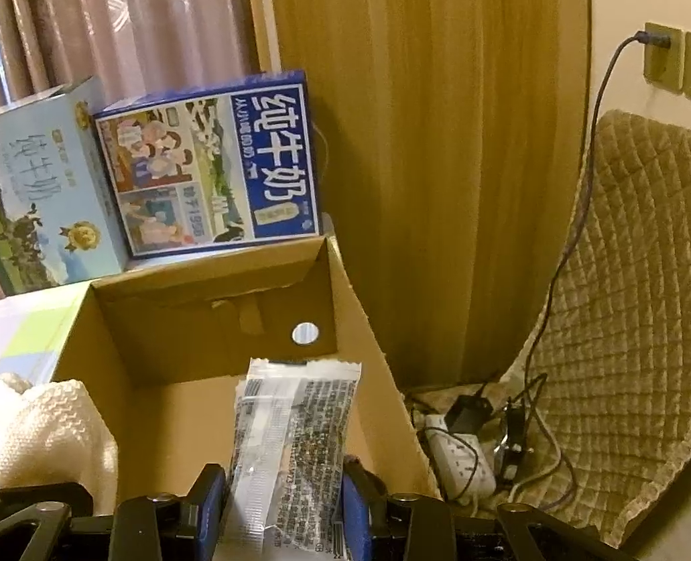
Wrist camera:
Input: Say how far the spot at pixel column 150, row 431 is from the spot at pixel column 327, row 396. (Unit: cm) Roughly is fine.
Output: Around 32 cm, point to point.
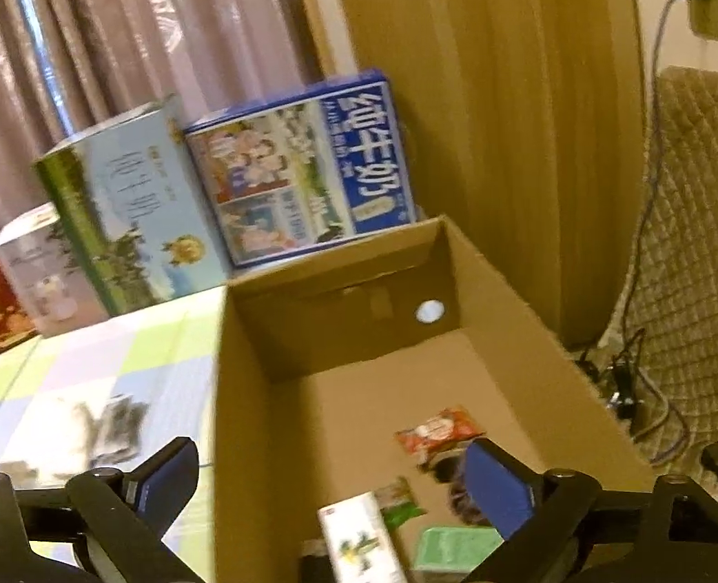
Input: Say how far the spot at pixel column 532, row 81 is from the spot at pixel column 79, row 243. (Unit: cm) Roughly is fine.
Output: Around 73 cm, point to point.
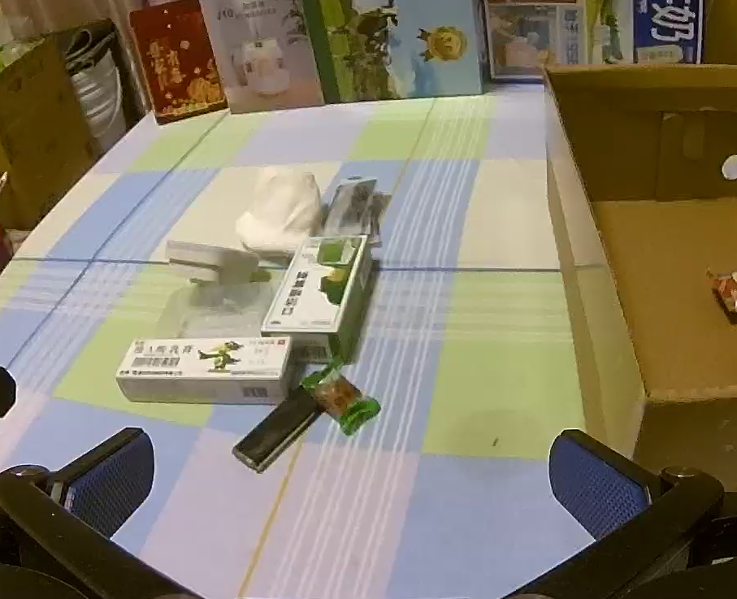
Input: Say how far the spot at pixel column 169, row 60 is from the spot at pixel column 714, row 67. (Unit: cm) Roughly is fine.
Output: Around 65 cm, point to point.
